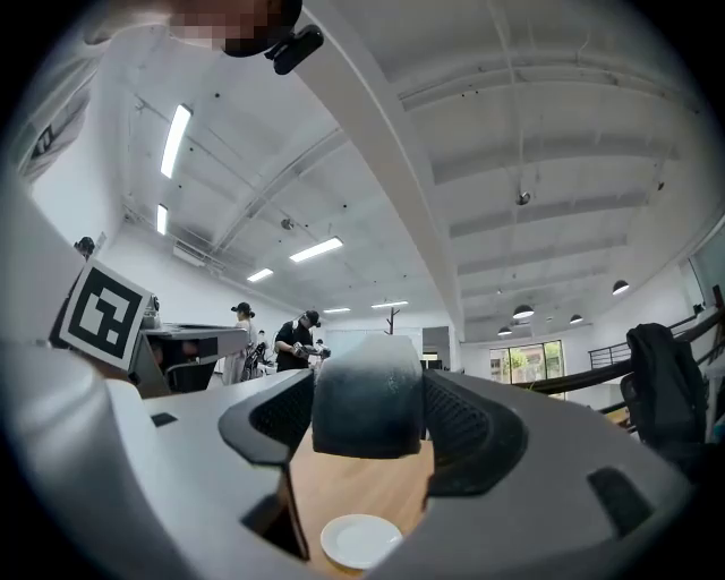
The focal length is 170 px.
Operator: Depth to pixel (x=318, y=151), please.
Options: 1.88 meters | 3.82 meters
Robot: 1.88 meters
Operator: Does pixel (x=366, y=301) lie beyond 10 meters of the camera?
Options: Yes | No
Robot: No
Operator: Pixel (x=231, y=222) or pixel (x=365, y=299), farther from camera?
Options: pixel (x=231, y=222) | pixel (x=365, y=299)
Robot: pixel (x=365, y=299)
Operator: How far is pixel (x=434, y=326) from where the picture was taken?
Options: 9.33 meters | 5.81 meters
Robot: 5.81 meters
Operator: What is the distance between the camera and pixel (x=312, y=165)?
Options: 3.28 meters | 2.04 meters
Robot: 2.04 meters
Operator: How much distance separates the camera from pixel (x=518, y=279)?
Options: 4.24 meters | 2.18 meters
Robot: 4.24 meters
